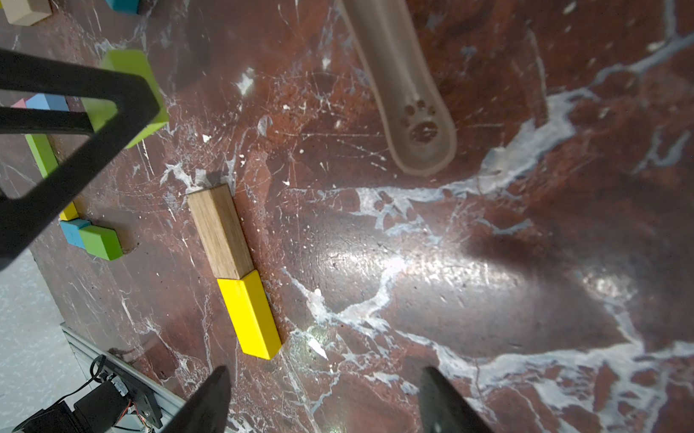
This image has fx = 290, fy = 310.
Input: Under 0.1 m from the camera, the yellow block at x=250, y=313? Return a boolean.
Output: false
Input: how far between the yellow block at x=250, y=313 and the wood block at x=220, y=235
(in m) Number only.
Output: 0.056
Input: What distance is the wood block at x=220, y=235 from the camera at in m? Number only.
Output: 0.182
Input: For this image, determine the depth of the point at x=147, y=190. (in m) Number only.
Output: 0.237
Input: Checking: how far is the point at x=236, y=30 from my camera right now in m? Number only.
Output: 0.144
Input: So how far away from us is the point at x=570, y=100 in this picture in m? Number only.
Output: 0.097
